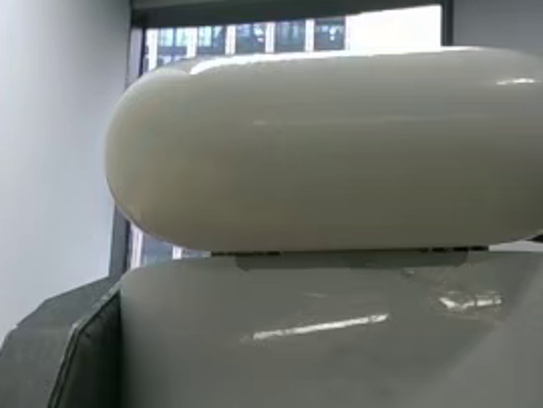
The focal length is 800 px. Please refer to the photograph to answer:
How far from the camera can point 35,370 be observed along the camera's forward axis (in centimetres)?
7.4

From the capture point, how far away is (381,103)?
0.270ft

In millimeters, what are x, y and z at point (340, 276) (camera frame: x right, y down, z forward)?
(8, 8, 89)

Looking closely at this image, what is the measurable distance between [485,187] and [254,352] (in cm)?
3.0

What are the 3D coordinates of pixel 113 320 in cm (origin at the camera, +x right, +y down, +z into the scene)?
(-1.8, 1.3, 9.0)

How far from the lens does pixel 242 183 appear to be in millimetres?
83

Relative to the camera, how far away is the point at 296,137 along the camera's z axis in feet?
0.268

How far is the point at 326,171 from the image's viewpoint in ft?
0.269

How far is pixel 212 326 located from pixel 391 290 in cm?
2.0

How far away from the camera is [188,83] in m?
0.085

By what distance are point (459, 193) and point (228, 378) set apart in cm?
3.1

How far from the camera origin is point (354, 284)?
0.088 metres

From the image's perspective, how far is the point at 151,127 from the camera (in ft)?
0.275

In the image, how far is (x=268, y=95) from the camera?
83 millimetres

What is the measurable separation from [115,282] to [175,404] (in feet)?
0.063

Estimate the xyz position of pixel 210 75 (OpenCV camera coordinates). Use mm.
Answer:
(-7, -14, 85)
